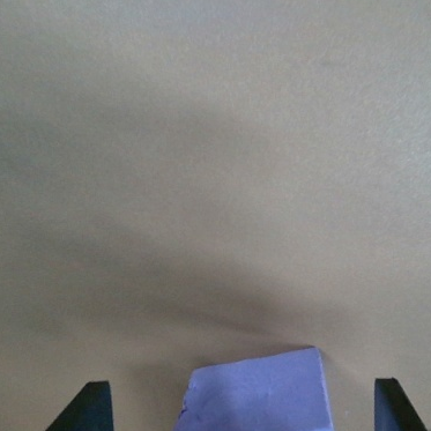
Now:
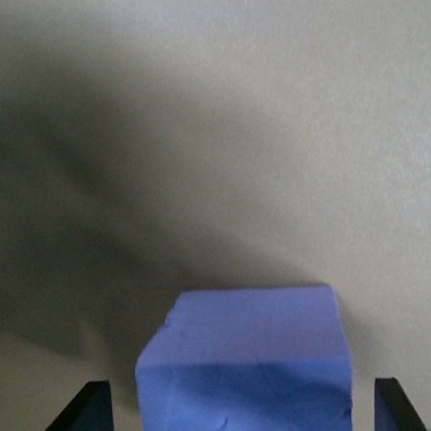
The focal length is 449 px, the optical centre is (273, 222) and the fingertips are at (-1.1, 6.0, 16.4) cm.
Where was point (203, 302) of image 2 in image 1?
[212, 379]
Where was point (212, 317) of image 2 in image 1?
[219, 394]
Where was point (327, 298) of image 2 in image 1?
[313, 363]
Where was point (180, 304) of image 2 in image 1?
[193, 384]
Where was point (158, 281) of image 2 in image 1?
[172, 360]
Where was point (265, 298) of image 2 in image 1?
[262, 369]
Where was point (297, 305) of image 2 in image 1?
[289, 374]
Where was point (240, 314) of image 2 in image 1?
[243, 391]
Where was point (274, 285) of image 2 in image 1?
[269, 353]
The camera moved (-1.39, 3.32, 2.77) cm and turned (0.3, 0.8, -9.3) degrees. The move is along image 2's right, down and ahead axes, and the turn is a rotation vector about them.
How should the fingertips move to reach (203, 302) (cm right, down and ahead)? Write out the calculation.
Match in image 1: (212, 379)
Lens distortion: small
Without the rotation = (212, 379) rotated by (-0.3, -0.8, 9.3) degrees = (181, 370)
Shift in y = 370 − 302 = 68 px
Pixels from centre = 370 − 222 = 148 px
Depth = (focal length × move down − pixels from centre × move ahead) ÷ shift = (449 × 3.32 − 148 × 2.77) ÷ 68 = (1490.68 − 409.96) ÷ 68 = 1080.72 ÷ 68 = 15.9 cm
Right of the camera = (x − centre x) × depth ÷ focal length = (203 − 273) × 15.9 ÷ 449 = -2.5 cm
Down from the camera = (y − centre y) × depth ÷ focal length = (302 − 222) × 15.9 ÷ 449 = 2.8 cm
Offset = (right, down, depth) − fingertips = (-2.5, 2.8, 15.9) − (-1.1, 6.0, 16.4) = (-1.4, -3.2, -0.5) cm
If I closed now, would that point be between the fingertips? no
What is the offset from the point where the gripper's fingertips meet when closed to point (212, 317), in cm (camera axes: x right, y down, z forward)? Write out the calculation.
Match in image 1: (219, 394)
Lens distortion: small
Without the rotation = (219, 394) rotated by (-0.3, -0.8, 9.3) degrees = (185, 386)
Shift in y = 386 − 317 = 69 px
Pixels from centre = 386 − 222 = 164 px
Depth = (focal length × move down − pixels from centre × move ahead) ÷ shift = (449 × 3.32 − 164 × 2.77) ÷ 69 = (1490.68 − 454.28) ÷ 69 = 1036.4 ÷ 69 = 15.0 cm
Right of the camera = (x − centre x) × depth ÷ focal length = (212 − 273) × 15.0 ÷ 449 = -2.0 cm
Down from the camera = (y − centre y) × depth ÷ focal length = (317 − 222) × 15.0 ÷ 449 = 3.2 cm
Offset = (right, down, depth) − fingertips = (-2.0, 3.2, 15.0) − (-1.1, 6.0, 16.4) = (-0.9, -2.8, -1.4) cm
If I closed now, would that point be between the fingertips? no
